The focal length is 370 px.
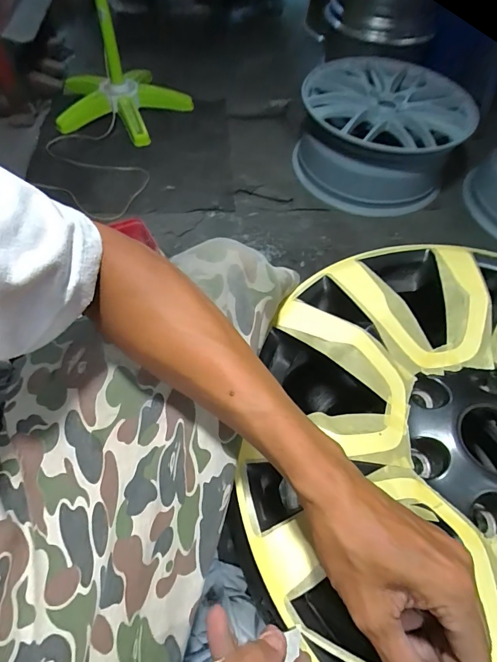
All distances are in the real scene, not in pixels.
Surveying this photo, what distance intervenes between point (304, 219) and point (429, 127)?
0.39m

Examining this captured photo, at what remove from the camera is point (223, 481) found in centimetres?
28.8

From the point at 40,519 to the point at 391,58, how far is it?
146.6 cm

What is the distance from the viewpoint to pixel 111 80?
1460mm

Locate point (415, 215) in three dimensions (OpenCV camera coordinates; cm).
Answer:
(46.7, -32.2, 104.7)

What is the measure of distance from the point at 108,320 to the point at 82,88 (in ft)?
5.24

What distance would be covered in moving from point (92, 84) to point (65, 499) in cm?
158.2

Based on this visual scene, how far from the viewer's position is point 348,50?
1.15 metres

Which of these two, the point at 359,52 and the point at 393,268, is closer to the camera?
the point at 393,268

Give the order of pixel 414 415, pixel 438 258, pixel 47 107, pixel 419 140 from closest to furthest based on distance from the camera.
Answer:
1. pixel 414 415
2. pixel 438 258
3. pixel 419 140
4. pixel 47 107

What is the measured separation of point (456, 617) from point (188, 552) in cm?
16.9

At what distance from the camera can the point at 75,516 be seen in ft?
0.92

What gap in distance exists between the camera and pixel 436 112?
0.98 m

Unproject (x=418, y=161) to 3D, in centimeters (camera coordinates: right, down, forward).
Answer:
(42.7, -42.7, 94.4)

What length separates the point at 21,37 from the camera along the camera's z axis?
1271 mm

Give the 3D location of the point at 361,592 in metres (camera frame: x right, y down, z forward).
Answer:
(0.066, 0.154, 0.220)

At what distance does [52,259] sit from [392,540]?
0.26 metres

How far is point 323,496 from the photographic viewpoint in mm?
235

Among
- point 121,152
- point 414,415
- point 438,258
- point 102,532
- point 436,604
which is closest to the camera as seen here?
point 436,604

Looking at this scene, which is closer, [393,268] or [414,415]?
[414,415]

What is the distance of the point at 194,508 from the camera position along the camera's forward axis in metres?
0.28

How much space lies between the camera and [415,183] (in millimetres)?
1000

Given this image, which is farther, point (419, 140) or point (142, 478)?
point (419, 140)
